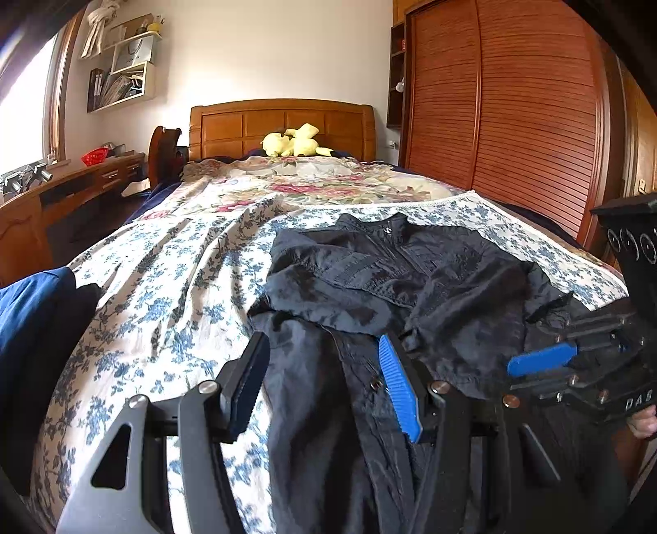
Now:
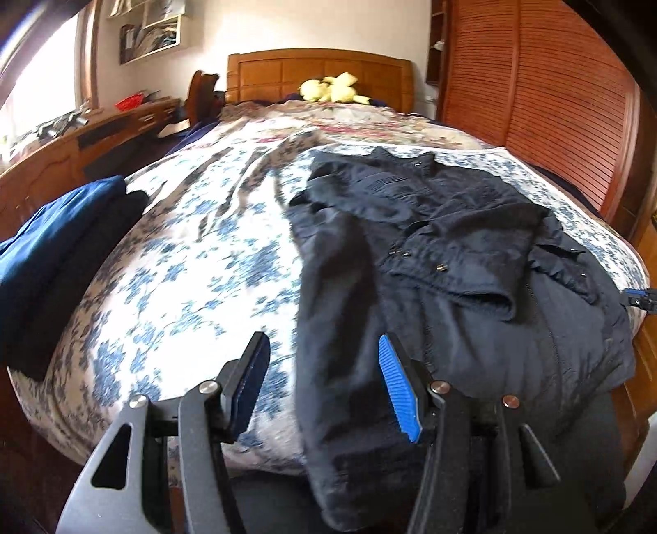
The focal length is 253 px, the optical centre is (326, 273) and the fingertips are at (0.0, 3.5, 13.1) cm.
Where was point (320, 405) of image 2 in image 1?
out of view
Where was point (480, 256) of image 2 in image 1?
[476, 376]
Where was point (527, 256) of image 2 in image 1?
[523, 348]
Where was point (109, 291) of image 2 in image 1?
[69, 420]
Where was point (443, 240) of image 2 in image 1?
[432, 357]
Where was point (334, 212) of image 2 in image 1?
[301, 326]
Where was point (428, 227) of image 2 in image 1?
[412, 339]
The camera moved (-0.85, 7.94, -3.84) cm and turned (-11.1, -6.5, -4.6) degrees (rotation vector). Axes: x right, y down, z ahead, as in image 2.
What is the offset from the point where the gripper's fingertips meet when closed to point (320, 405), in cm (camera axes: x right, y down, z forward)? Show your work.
In image 1: out of view, so can't triangulate
Depth: about 12.7 cm
Right of the camera: about -0.3 cm
Down from the camera: about 7.3 cm
From the fingertips = (right, down, depth) - fingertips = (-0.3, 7.3, 12.7) - (0.0, 3.5, 13.1) = (-0.3, 3.8, -0.4) cm
Would the fingertips close on that exact spot? no
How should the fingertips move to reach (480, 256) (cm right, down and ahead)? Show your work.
In image 1: (476, 376)
Lens distortion: too large to triangulate
Depth: about 21.1 cm
Right of the camera: about 14.8 cm
Down from the camera: about -1.6 cm
From the fingertips = (right, down, depth) - fingertips = (14.8, -1.6, 21.1) - (0.0, 3.5, 13.1) = (14.8, -5.1, 8.0) cm
Would the fingertips close on that exact spot? no
